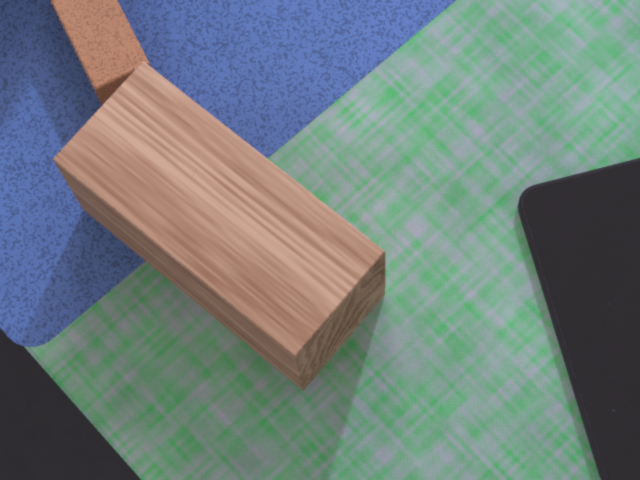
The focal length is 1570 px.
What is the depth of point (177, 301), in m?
0.745
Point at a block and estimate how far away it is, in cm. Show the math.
Location: (224, 224)
Endpoints: (94, 115), (354, 329)
Size in the image = √((354 − 94)² + (329 − 115)²) = 337 px
Actual size ≈ 15.3 cm
Distance = focal length × actual size ÷ size in the image = 1570 × 15.3 ÷ 337 = 71.3 cm
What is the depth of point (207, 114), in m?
0.692
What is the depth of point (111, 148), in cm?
68.9
